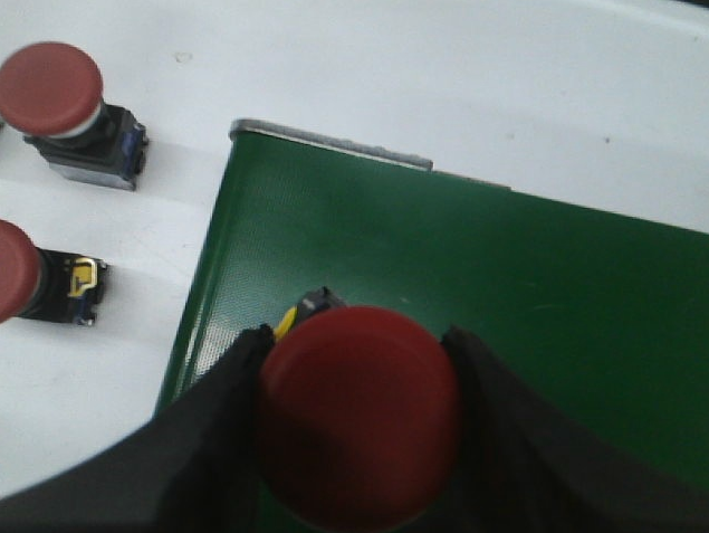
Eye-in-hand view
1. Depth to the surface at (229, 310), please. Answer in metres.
The distance between the lens and the surface at (229, 310) is 0.194 metres.
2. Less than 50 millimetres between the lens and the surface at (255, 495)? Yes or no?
No
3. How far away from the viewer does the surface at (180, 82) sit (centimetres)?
Measured from the camera, the surface at (180, 82) is 28.3 centimetres away.
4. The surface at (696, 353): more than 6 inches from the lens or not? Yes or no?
Yes
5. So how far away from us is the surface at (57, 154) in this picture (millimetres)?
The estimated depth of the surface at (57, 154) from the camera is 233 millimetres.
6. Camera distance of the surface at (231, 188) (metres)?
The z-distance from the camera to the surface at (231, 188) is 0.205 metres.
